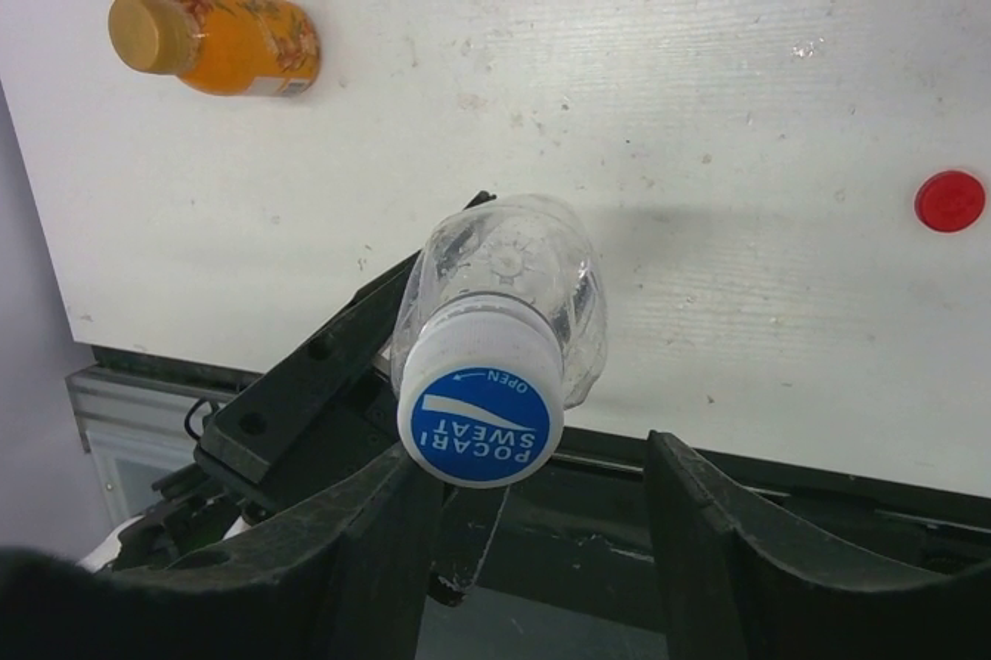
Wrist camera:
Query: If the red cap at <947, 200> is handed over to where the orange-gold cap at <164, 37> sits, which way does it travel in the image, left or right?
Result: left
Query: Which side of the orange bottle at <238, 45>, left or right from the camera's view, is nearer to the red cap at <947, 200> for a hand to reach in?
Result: right
